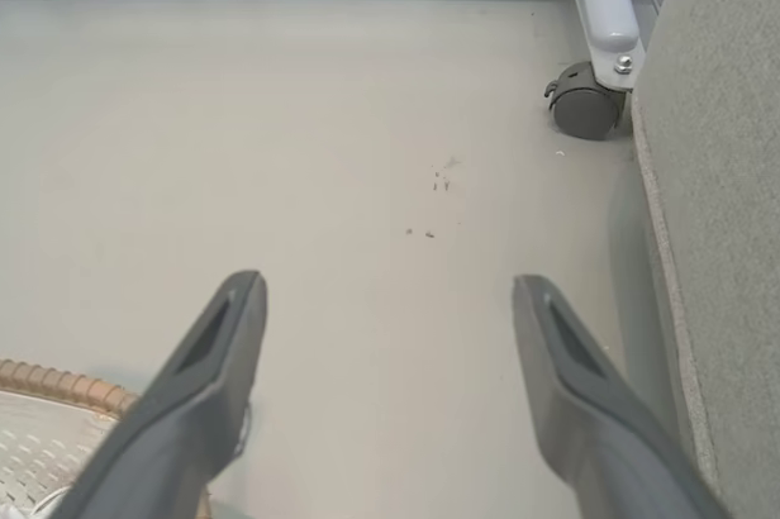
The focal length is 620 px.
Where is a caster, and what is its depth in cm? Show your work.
Position in the image: (588, 106)
Edge pixels: (555, 80), (613, 128)
Span in pixels = sqrt((613 - 555)^2 + (128 - 80)^2) = 75 px
Actual span: about 5.9 cm
Depth = focal length * actual span / span in pixels = 620 * 5.9 / 75 = 48.8 cm
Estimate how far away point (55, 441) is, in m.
0.271
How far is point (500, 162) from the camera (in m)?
0.493
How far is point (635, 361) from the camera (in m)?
0.384
